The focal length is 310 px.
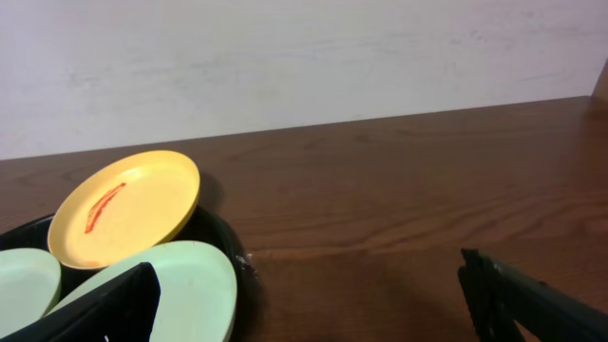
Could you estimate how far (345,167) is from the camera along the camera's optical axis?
0.472m

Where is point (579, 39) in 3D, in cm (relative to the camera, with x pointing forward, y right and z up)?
(55.9, 51.0, 23.8)

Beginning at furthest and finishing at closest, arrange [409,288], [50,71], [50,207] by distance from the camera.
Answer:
[50,71], [50,207], [409,288]

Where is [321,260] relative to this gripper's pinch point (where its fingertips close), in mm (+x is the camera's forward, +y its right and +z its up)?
(223, 21, -59)

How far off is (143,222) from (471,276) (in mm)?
371

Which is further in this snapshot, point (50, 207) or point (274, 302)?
point (50, 207)

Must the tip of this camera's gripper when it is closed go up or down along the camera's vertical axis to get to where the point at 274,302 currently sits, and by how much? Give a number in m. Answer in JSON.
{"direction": "down", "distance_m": 0.087}

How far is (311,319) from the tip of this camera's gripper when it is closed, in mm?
192

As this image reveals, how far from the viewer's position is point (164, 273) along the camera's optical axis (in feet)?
0.992

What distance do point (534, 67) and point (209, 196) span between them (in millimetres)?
639

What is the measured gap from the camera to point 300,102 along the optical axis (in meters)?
0.601

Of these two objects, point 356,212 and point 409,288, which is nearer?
point 409,288

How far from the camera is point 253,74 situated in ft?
1.870

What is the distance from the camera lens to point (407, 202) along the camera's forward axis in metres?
0.382

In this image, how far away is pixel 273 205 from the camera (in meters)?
0.409

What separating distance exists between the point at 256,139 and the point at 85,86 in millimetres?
331

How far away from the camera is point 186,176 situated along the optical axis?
40.8 centimetres

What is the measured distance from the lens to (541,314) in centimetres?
6.4

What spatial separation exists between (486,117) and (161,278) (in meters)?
0.593

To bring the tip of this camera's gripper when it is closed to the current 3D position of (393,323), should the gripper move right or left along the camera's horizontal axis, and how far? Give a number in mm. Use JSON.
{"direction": "right", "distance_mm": 76}

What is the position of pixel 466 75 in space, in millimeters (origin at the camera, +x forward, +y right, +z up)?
(586, 317, 180)

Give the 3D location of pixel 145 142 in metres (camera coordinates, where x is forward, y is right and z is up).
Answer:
(0.632, -0.320, 0.057)

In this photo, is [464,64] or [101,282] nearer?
[101,282]

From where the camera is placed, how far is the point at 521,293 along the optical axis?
0.070 m

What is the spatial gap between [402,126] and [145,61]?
0.484 meters

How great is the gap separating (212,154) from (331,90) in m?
0.254

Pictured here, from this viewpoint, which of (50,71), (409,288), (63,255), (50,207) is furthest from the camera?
(50,71)
